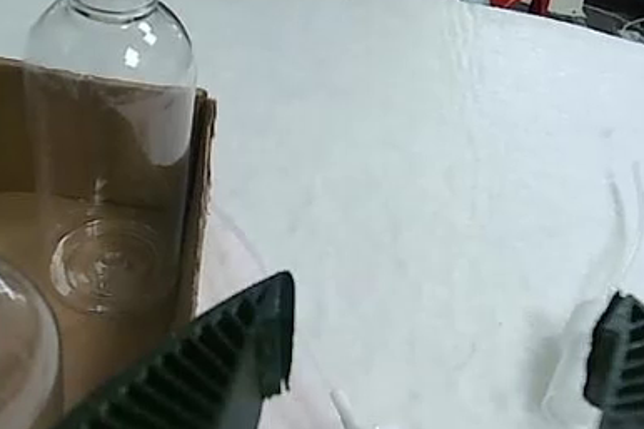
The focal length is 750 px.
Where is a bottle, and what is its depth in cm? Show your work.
Pixel: (112, 131)
Edges: (29, 123), (191, 123)
Span in the image = 191 - 29 = 162 px
Actual span ≈ 3.9 cm
Depth = focal length * actual span / span in the image = 750 * 3.9 / 162 = 18.1 cm
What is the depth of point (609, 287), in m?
0.28
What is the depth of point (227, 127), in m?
0.31
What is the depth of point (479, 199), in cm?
30.5
